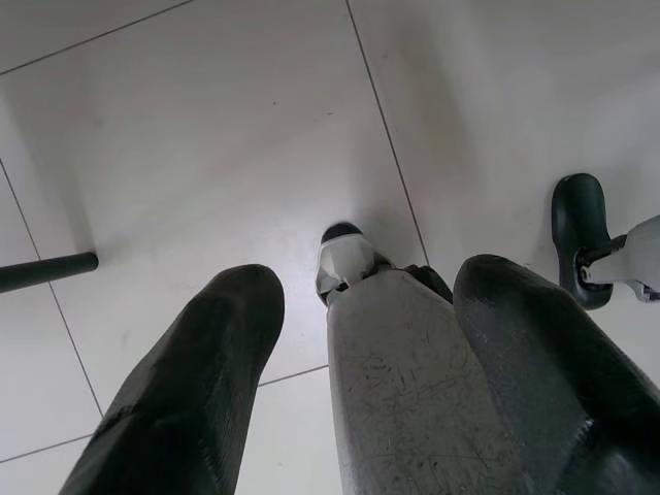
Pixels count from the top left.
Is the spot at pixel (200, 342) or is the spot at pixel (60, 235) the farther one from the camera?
The spot at pixel (60, 235) sits farther back.
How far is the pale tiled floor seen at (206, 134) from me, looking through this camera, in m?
I'd say 0.606 meters.
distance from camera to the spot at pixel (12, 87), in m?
Approximately 0.608 meters.
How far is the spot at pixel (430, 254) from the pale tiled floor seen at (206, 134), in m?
Roughly 0.372 meters in a straight line.
